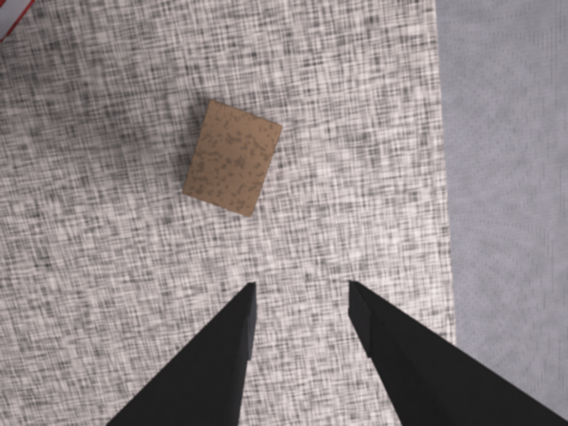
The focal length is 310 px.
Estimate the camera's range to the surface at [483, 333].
1.233 meters

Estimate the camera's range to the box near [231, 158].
0.212 meters

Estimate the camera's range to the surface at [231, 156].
0.212 meters

